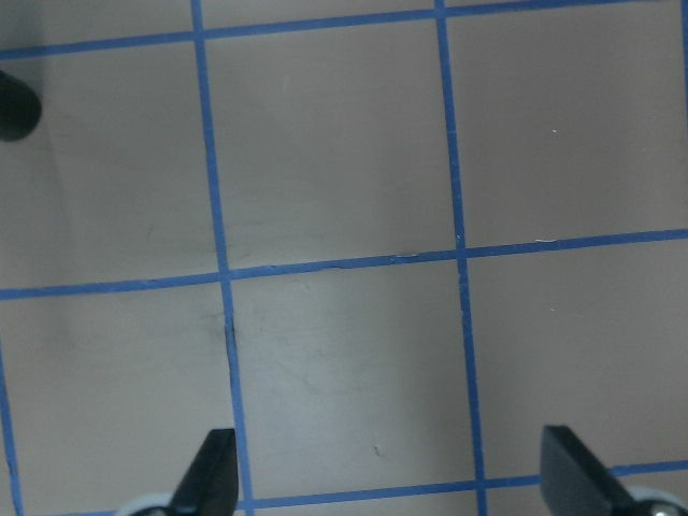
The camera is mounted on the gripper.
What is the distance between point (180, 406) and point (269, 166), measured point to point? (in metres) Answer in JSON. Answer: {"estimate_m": 0.263}
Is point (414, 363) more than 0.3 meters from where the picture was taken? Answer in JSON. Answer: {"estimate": true}
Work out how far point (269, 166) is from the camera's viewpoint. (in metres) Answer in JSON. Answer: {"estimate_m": 0.500}
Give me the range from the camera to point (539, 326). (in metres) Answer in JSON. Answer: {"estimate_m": 0.506}
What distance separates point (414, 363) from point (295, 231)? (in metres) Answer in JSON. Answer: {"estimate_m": 0.181}
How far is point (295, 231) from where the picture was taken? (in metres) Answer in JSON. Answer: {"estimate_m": 0.503}
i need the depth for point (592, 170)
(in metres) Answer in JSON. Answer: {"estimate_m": 0.499}
